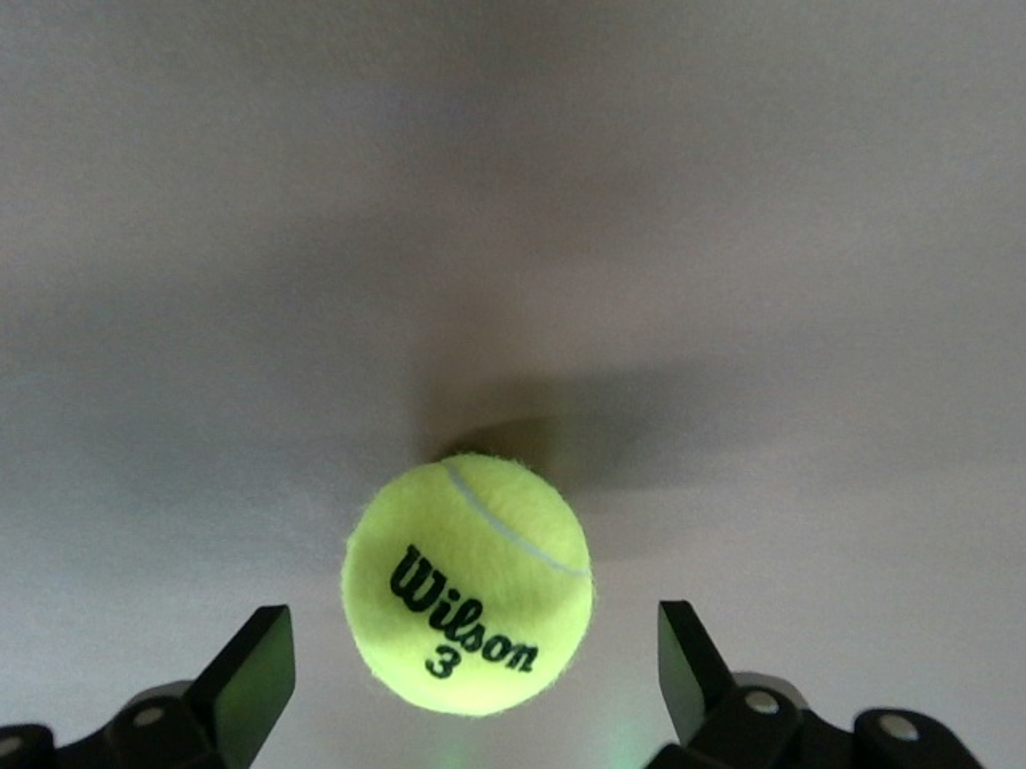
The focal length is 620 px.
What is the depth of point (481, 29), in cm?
11.9
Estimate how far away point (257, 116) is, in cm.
13.1
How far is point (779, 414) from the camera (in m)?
0.174
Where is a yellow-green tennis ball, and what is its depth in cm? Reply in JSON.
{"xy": [468, 593], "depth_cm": 14.1}
